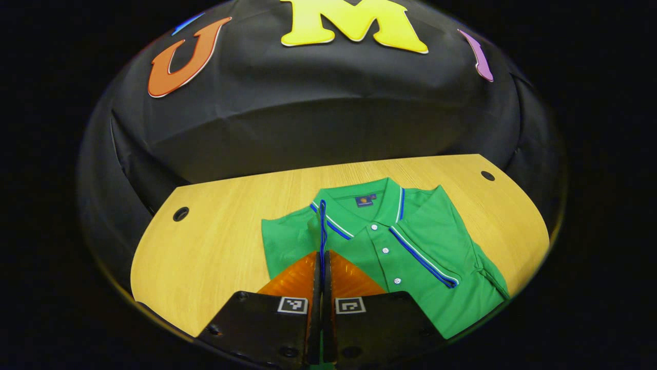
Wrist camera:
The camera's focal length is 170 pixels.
Of the two, the point at (255,165) and the striped cuff at (423,259), which is closest to the camera?
The striped cuff at (423,259).

Of the two, the wooden table at (215,241) and the green polo shirt at (410,241), which is closest to the camera?
The green polo shirt.

Of the two, the point at (348,288) and the point at (439,113), which is closest to the camera?
The point at (348,288).

